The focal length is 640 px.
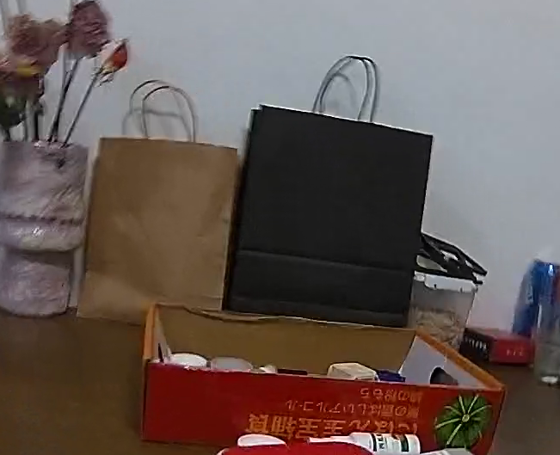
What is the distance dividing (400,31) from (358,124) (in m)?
0.22

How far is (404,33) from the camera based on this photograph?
991 millimetres

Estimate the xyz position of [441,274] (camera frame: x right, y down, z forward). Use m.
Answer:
(0.237, 0.067, 0.921)

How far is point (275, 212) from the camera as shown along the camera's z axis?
34.74 inches

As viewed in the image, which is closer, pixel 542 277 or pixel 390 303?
pixel 390 303

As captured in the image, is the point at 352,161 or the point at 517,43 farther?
the point at 517,43

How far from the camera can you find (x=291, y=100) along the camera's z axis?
3.210 ft

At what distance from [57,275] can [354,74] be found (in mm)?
540

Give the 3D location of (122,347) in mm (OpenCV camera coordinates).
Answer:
(-197, 146, 774)

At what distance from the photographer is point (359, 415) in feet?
1.75

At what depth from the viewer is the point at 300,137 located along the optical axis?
88.1 cm

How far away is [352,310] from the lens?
35.45 inches

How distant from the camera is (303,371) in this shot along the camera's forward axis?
0.76 m

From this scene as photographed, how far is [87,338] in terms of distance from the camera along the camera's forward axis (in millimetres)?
785

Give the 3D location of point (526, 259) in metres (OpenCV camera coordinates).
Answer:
(0.424, 0.048, 1.053)

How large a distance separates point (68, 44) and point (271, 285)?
1.394 ft

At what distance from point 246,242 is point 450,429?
41.7cm

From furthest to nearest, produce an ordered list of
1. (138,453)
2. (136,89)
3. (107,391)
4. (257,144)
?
(136,89)
(257,144)
(107,391)
(138,453)

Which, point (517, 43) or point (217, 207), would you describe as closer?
point (217, 207)

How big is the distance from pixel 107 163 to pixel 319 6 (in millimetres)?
406

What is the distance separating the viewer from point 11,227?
823 millimetres

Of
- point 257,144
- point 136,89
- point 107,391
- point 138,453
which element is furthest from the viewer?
point 136,89

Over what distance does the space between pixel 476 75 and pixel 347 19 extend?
0.23 metres
